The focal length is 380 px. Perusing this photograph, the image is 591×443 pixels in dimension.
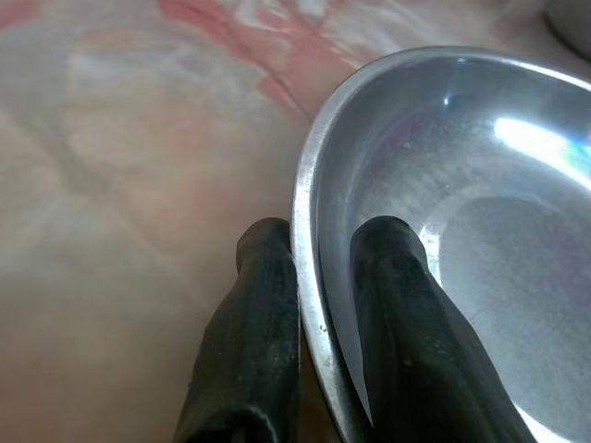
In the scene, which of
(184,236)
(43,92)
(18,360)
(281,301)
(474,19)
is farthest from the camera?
(474,19)

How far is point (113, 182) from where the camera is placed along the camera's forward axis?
121 millimetres

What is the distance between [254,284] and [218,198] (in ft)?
0.20

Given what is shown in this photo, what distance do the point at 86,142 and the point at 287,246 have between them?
87 mm

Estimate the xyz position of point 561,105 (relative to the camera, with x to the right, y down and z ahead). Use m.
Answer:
(0.113, -0.049, 0.158)

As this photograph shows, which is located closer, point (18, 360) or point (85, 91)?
point (18, 360)

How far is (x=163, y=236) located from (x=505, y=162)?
0.14 meters

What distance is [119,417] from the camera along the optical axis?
0.09 metres

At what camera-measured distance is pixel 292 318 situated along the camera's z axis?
64 mm

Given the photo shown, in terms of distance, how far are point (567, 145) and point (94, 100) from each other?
19.5 cm

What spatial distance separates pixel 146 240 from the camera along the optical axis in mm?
113

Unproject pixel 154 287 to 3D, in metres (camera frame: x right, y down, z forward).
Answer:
(-0.039, 0.018, 0.106)

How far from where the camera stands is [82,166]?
0.12m

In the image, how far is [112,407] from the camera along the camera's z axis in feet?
0.29

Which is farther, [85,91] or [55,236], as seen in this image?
[85,91]

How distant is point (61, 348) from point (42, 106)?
88 mm

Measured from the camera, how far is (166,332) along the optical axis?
0.10 metres

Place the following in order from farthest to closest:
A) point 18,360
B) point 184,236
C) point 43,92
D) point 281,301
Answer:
point 43,92
point 184,236
point 18,360
point 281,301

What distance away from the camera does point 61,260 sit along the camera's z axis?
0.344 feet

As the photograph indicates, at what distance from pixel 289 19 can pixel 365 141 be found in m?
0.10

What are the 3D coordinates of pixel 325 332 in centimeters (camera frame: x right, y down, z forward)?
(0.6, 2.2, 7.3)

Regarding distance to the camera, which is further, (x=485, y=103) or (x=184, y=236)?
(x=485, y=103)

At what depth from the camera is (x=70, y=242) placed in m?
0.11
